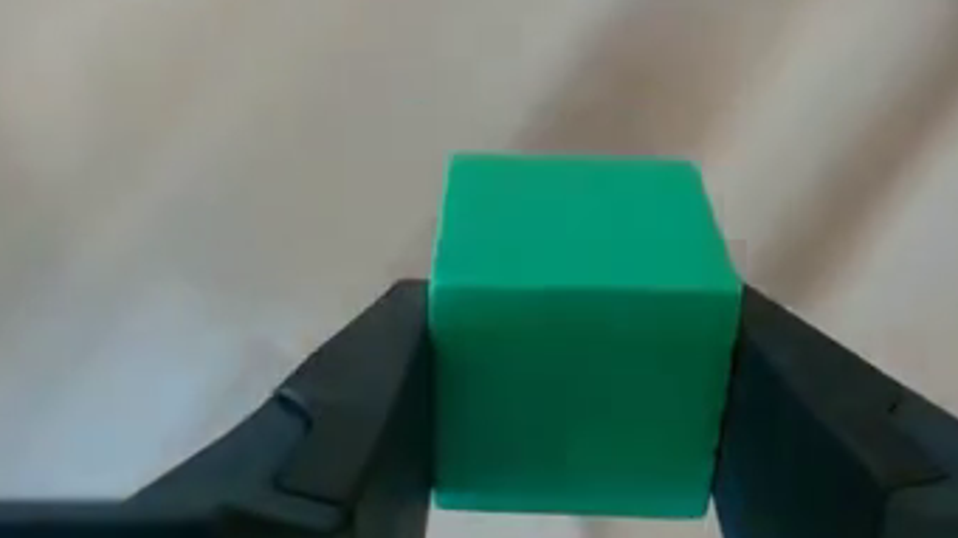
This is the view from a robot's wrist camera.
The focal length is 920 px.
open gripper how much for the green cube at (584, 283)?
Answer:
0.030 m
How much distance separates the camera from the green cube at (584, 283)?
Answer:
0.087 m
